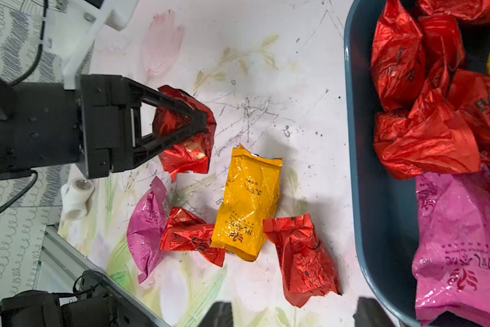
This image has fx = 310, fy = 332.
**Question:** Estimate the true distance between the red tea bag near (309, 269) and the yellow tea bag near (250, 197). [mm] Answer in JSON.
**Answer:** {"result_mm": 90}

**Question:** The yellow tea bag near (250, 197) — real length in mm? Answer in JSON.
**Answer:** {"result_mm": 102}

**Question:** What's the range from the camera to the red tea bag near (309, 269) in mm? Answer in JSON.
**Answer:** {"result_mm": 285}

